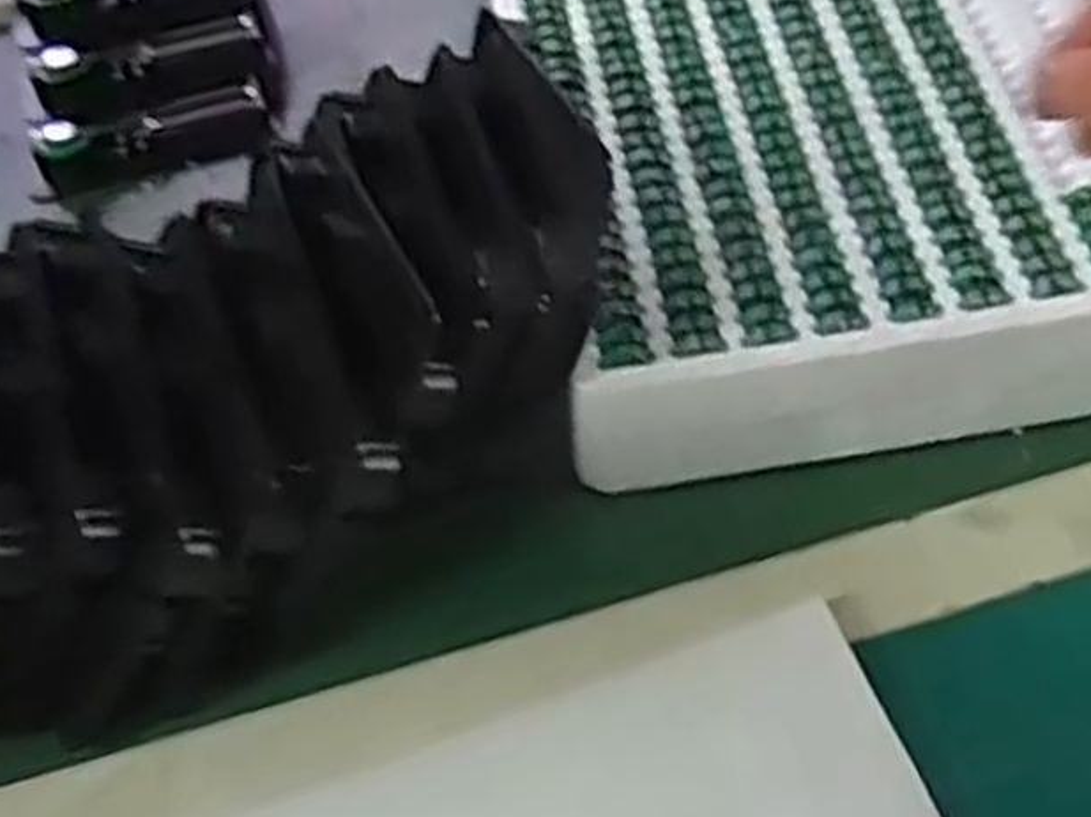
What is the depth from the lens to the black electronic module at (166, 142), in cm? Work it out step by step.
Opposite edges: (34, 164), (275, 120)
Physical span across the line of sight ≈ 10.9 cm
Span in the image = sqrt((275 - 34)^2 + (164 - 120)^2) = 245 px
Focal length ≈ 1350 px
Depth = focal length * physical span / span in the image = 1350 * 10.9 / 245 = 60.1 cm
